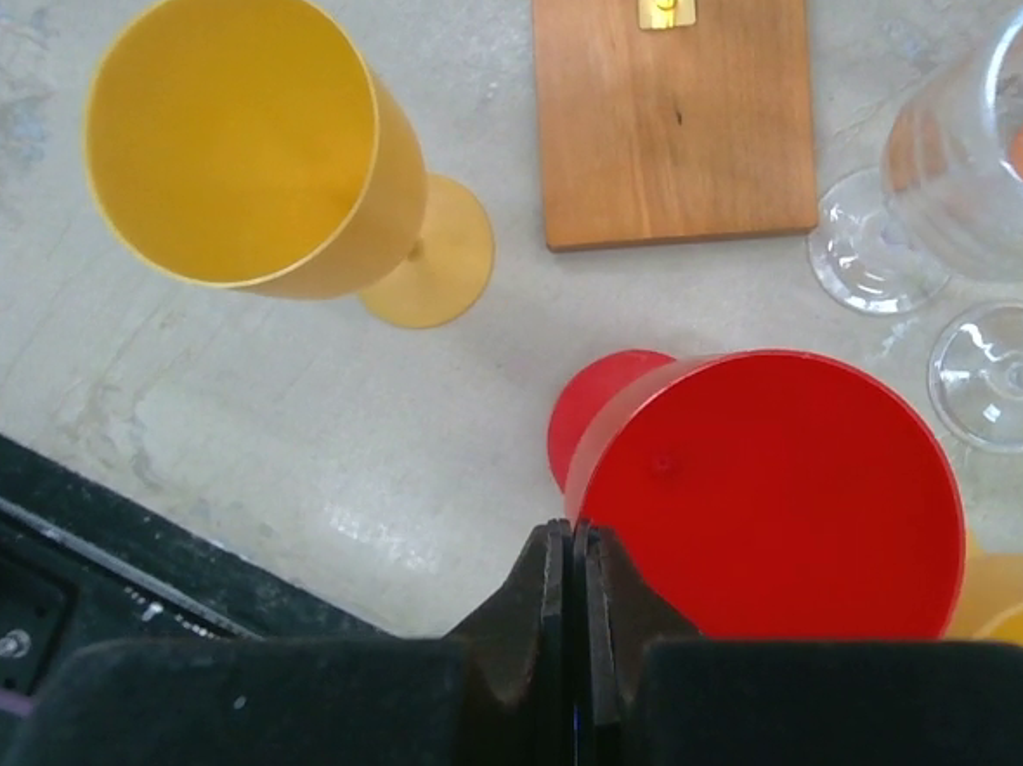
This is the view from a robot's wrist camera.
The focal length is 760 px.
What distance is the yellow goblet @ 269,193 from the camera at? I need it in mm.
Roughly 270 mm from the viewpoint.
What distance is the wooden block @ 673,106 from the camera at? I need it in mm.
Roughly 332 mm from the viewpoint.
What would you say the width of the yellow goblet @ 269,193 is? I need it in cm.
About 7.9 cm.
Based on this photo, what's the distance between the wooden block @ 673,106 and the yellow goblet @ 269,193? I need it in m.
Close to 0.174 m.
